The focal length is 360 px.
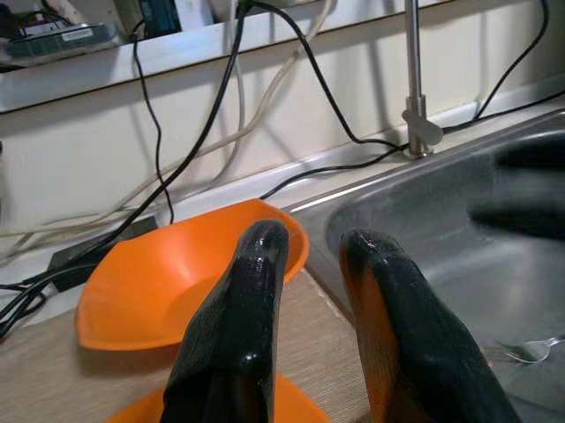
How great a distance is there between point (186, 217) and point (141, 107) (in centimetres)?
15.2

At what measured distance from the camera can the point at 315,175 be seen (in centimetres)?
55.4

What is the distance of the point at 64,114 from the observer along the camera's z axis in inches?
16.51

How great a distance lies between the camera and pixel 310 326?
27.8 centimetres

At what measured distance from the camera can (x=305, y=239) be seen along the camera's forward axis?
286mm

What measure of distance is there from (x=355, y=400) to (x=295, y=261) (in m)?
0.097

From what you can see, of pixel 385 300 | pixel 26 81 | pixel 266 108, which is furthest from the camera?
pixel 266 108

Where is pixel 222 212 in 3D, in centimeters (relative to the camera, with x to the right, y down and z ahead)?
(-7.0, 0.1, 38.1)

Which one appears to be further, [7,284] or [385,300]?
[7,284]

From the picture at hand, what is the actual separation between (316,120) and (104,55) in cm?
28.9

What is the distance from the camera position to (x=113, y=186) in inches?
18.12

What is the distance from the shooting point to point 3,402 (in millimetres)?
278

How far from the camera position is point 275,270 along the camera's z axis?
8.0cm

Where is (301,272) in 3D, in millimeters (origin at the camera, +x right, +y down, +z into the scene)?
(13, 58, 346)

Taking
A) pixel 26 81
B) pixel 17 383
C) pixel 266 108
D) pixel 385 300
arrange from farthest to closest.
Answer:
1. pixel 266 108
2. pixel 26 81
3. pixel 17 383
4. pixel 385 300

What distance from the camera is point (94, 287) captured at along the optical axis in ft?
0.988

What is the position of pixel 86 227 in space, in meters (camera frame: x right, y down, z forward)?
(-0.259, 0.020, 0.459)

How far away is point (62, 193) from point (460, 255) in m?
0.576

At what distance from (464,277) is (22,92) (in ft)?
2.055

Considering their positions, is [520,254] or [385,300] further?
[520,254]

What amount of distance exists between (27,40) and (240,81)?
8.44 inches

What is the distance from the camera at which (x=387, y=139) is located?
579mm

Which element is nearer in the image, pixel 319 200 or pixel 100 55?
pixel 100 55
